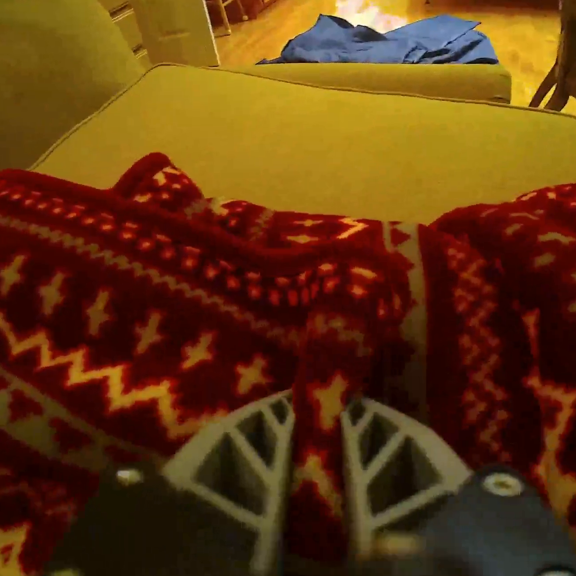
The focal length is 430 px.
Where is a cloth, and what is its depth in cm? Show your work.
Position in the image: (440, 39)
Endpoints: (291, 39), (488, 39)
Size in pixels = 488 - 291 = 197 px
Actual size ≈ 114.9 cm
Depth = focal length * actual size / size in pixels = 430 * 114.9 / 197 = 250.8 cm
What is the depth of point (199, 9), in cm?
226.5
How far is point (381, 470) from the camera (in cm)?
8.4
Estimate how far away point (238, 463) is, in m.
0.088
